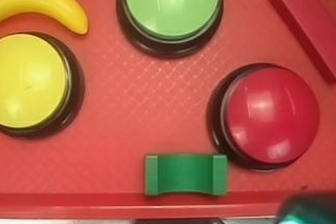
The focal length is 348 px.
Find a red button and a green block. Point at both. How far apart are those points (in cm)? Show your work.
Red button: pixel (269, 116), depth: about 25.2 cm
Green block: pixel (185, 174), depth: about 27.4 cm
Gap across the image: about 7.4 cm
Depth gap = 27.4 - 25.2 = 2.2 cm
Straight-line distance = sqrt(gap across the image^2 + depth gap^2) = sqrt(7.4^2 + 2.2^2) = 7.7 cm
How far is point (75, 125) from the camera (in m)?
0.28
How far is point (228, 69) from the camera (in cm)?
29.2
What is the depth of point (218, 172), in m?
0.26
